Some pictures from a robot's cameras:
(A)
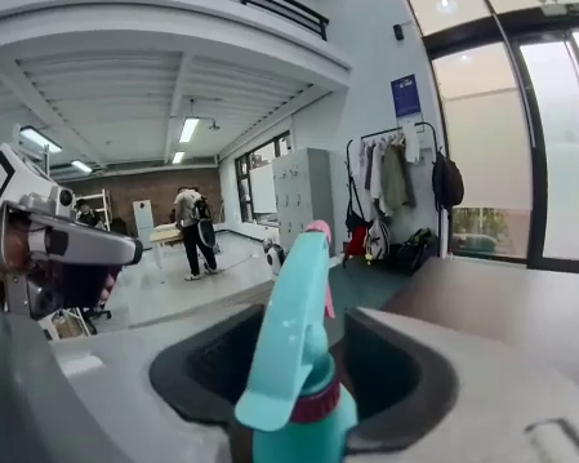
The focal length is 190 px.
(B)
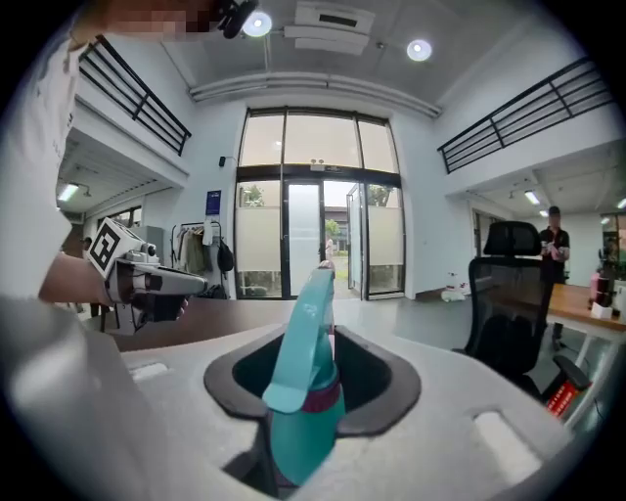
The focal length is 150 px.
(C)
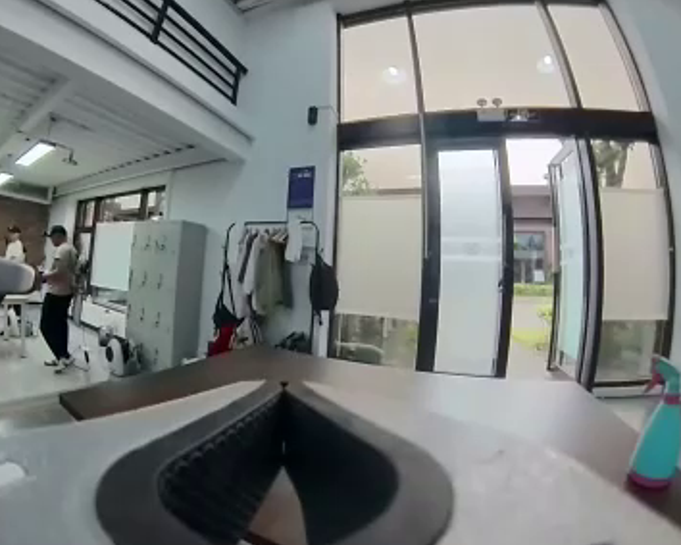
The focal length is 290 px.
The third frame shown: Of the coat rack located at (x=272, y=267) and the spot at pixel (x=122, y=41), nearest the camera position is the spot at pixel (x=122, y=41).
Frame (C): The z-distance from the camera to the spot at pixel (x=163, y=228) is 9.1 ft.
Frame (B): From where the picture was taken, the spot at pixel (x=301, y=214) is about 8.7 ft away.
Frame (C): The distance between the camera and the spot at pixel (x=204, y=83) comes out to 6.9 ft.
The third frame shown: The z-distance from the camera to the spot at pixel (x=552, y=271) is 9.0 ft.
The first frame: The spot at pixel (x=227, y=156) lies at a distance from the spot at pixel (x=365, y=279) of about 16.8 ft.
